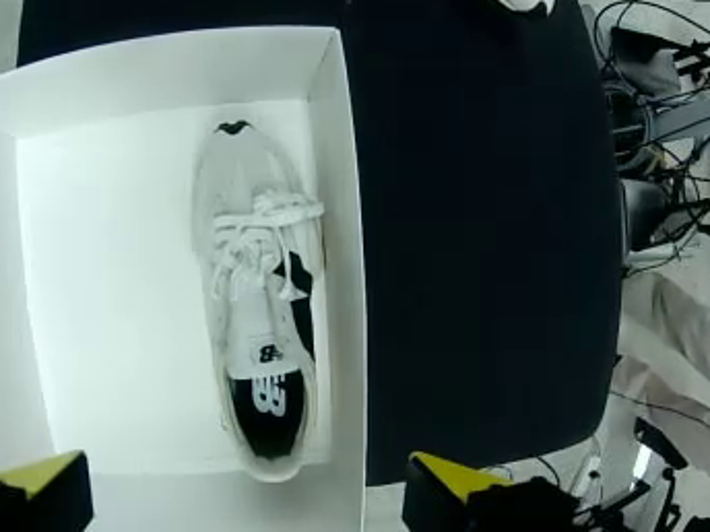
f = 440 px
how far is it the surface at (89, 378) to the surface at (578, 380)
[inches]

That's roughly 22.2 in.

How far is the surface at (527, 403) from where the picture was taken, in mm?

About 471 mm from the camera.

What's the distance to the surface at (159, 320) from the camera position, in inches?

14.6 in.

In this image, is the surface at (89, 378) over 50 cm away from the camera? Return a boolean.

false

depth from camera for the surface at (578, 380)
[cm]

Close to 49.0 cm.

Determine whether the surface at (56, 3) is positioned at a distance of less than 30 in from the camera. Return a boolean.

true

